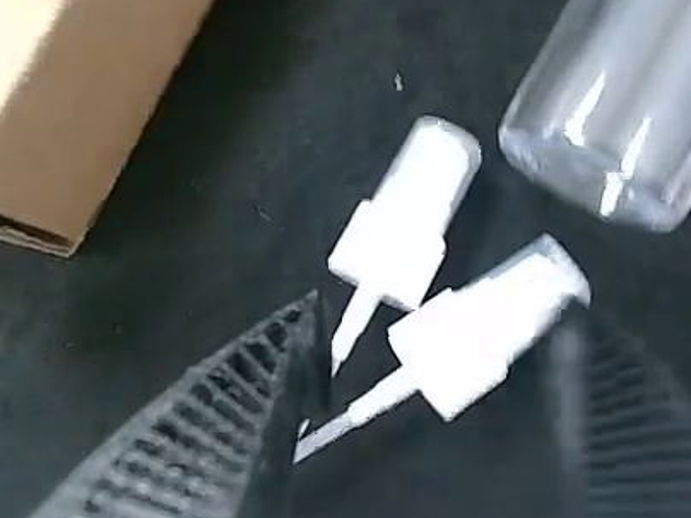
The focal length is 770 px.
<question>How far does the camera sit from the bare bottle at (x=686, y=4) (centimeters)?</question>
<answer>The bare bottle at (x=686, y=4) sits about 14.9 cm away.</answer>
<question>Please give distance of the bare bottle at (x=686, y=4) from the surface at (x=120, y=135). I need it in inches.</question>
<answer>Straight line: 5.6 in.</answer>
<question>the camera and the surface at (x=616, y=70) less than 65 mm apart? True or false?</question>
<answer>false</answer>
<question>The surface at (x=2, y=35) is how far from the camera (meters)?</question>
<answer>Its depth is about 0.237 m.</answer>
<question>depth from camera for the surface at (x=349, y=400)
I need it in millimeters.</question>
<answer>Roughly 185 mm from the viewpoint.</answer>
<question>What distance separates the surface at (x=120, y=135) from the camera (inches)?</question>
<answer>Depth: 8.2 in.</answer>
